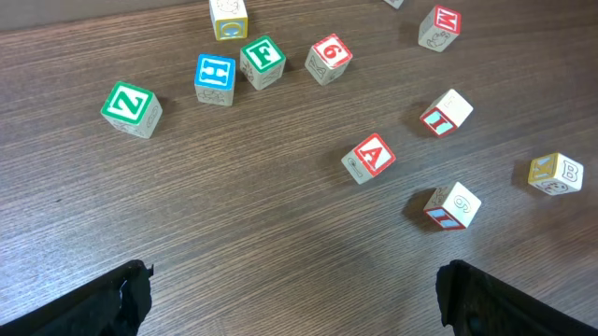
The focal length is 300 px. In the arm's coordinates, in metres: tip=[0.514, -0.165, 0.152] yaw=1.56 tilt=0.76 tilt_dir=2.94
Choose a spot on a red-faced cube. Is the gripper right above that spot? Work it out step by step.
Red-faced cube: pixel (370, 157)
Spot straight below the gripper: (263, 265)
Offset right in the picture: about 0.083 m
Offset up in the picture: about 0.088 m
Picture right, in the arm's axes = (cos(yaw), sin(yaw)) = (cos(1.56), sin(1.56)) = (0.011, 1.000)
Picture up, in the arm's axes = (-sin(yaw), cos(yaw)) = (-1.000, 0.011)
Move = offset right * picture right + offset up * picture up = 0.083 * (0.011, 1.000) + 0.088 * (-1.000, 0.011) = (-0.087, 0.084) m
Goal = tip + move = (0.514, -0.165) + (-0.087, 0.084) = (0.427, -0.081) m
Distance to move = sqrt((-0.087)^2 + 0.084^2) = 0.121 m
Lined up (within 0.02 m)? 0.121 >= 0.02, so no
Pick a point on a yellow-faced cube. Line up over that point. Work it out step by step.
Yellow-faced cube: pixel (555, 176)
Spot straight below the gripper: (263, 265)
Offset right in the picture: about 0.273 m
Offset up in the picture: about 0.083 m
Picture right, in the arm's axes = (cos(yaw), sin(yaw)) = (cos(1.56), sin(1.56)) = (0.011, 1.000)
Picture up, in the arm's axes = (-sin(yaw), cos(yaw)) = (-1.000, 0.011)
Move = offset right * picture right + offset up * picture up = 0.273 * (0.011, 1.000) + 0.083 * (-1.000, 0.011) = (-0.080, 0.274) m
Goal = tip + move = (0.514, -0.165) + (-0.080, 0.274) = (0.434, 0.109) m
Distance to move = sqrt((-0.080)^2 + 0.274^2) = 0.285 m
Already lined up (within 0.02 m)? 0.285 >= 0.02, so no
